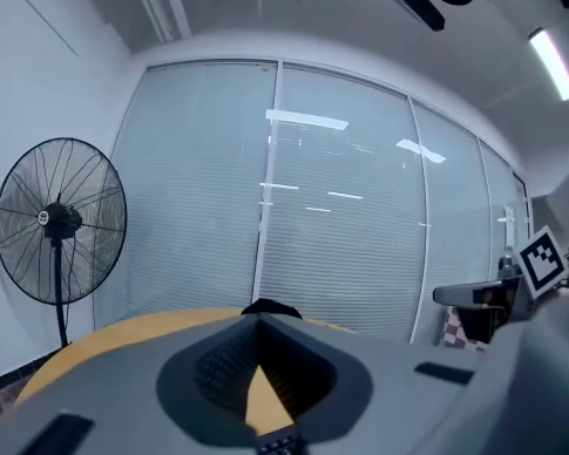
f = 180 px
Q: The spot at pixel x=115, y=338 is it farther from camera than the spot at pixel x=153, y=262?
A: No
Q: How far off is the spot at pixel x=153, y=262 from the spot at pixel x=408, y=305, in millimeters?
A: 1541 mm
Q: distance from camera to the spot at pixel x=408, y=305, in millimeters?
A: 993 mm
